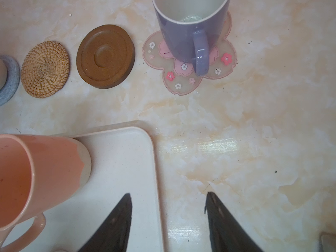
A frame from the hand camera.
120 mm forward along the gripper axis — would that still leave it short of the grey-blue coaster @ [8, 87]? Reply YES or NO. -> YES.
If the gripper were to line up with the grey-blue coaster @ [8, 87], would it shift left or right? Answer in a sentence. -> The grey-blue coaster @ [8, 87] lies to the gripper's left.
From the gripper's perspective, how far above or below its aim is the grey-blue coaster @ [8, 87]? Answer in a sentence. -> To line the gripper up with the grey-blue coaster @ [8, 87] in its own frame, it must move 20 mm up.
